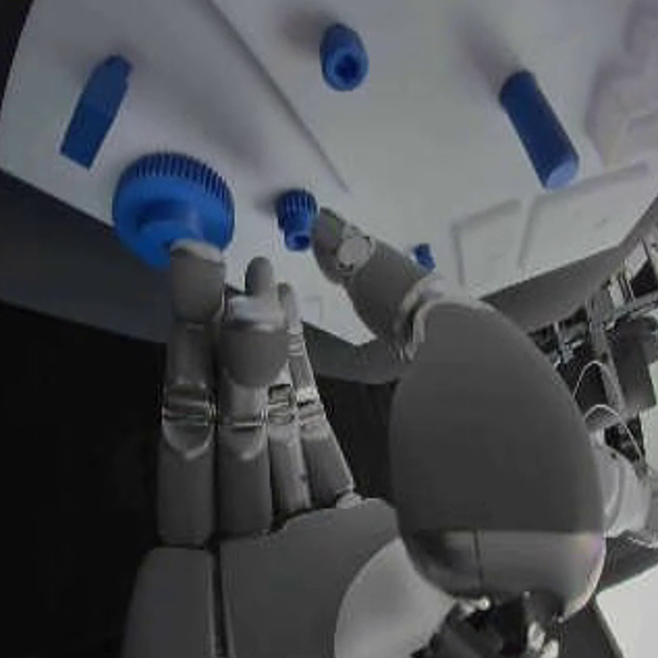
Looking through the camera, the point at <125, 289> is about 7.2 in away.
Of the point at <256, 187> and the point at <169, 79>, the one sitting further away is the point at <256, 187>.
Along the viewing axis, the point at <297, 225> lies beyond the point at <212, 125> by 1.3 in.
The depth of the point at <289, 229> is 5.2 in.
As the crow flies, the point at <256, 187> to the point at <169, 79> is 2.4 in.
